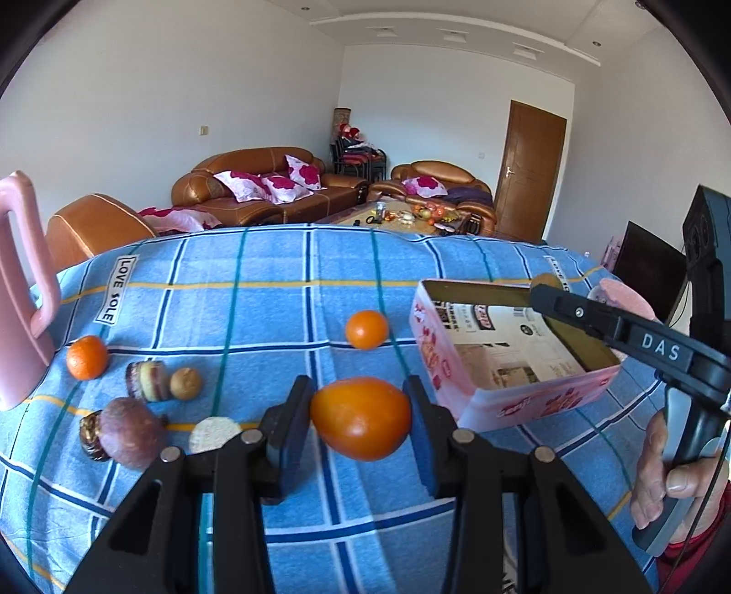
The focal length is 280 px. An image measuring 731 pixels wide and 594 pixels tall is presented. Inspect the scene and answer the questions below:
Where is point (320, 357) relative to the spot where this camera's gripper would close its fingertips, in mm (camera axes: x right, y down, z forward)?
(-32, 3, 106)

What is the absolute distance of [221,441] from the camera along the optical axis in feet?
0.435

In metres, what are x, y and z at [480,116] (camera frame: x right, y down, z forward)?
(1.785, -2.831, 3.017)

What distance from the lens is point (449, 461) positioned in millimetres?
69

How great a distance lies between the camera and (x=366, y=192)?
10.978 ft

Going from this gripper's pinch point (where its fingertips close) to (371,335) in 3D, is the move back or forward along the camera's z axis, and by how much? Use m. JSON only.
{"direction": "forward", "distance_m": 0.112}

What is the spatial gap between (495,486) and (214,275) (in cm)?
30.4

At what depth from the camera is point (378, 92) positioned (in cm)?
330.7

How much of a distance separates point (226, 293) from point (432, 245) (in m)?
0.257

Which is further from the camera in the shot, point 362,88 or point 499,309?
point 362,88

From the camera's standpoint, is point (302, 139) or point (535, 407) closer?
point (535, 407)

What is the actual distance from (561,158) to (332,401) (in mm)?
4698

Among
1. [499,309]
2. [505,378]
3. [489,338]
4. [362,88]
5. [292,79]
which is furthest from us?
[362,88]

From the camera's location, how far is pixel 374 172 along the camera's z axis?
359.5cm

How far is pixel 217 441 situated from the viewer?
0.132 metres

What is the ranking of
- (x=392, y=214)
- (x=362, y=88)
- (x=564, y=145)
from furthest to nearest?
(x=362, y=88) → (x=564, y=145) → (x=392, y=214)

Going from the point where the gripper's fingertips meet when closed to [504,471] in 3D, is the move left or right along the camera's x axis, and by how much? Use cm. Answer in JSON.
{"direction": "right", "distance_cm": 4.2}

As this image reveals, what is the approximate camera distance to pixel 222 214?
5.415 ft

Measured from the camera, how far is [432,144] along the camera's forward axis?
11.404 ft

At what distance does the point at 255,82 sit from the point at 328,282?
320.8 centimetres

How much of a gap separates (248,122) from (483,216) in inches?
110.78

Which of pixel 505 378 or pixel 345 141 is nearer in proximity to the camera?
pixel 505 378

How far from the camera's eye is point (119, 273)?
0.245 metres

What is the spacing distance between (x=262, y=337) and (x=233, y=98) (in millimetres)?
2987

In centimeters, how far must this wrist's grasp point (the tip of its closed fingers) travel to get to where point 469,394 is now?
8.2

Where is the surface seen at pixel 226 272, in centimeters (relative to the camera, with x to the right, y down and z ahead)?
(-14.3, -4.4, 28.0)

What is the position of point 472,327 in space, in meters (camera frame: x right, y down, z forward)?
(0.127, 0.016, 0.290)
